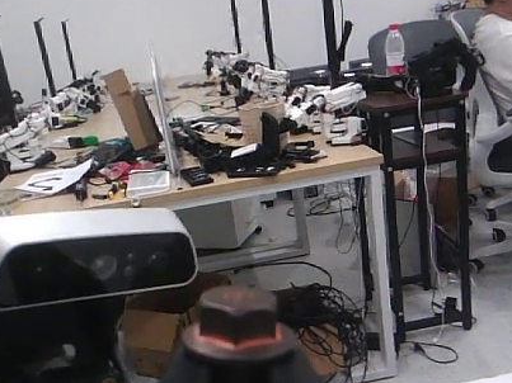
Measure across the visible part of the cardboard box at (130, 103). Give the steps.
Physical size ≈ 27.1 cm
Edges: (116, 71), (149, 146)
Apparent size = sqrt((149 - 116)^2 + (146 - 71)^2) = 82 px
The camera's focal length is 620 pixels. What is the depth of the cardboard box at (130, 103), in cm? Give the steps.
Distance = focal length * physical size / apparent size = 620 * 27.1 / 82 = 204.9 cm
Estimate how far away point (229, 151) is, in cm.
194.1
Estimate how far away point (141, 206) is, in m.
1.751
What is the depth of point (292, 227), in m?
3.325
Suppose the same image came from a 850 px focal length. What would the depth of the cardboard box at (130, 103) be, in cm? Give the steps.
Distance = focal length * physical size / apparent size = 850 * 27.1 / 82 = 280.9 cm
